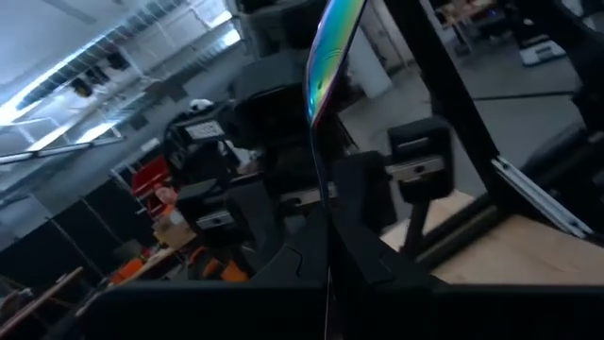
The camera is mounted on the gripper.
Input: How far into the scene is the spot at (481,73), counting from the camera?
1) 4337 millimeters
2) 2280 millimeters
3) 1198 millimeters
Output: 1
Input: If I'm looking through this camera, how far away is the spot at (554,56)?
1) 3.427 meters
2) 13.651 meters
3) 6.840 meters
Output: 1
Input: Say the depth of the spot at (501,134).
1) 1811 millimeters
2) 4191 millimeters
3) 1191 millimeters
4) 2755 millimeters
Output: 4
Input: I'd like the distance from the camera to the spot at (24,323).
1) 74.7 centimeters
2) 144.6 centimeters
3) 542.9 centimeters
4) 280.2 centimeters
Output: 4
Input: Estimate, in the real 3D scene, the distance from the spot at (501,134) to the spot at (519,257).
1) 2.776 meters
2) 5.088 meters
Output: 1
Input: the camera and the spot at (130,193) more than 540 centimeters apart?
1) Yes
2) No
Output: 2
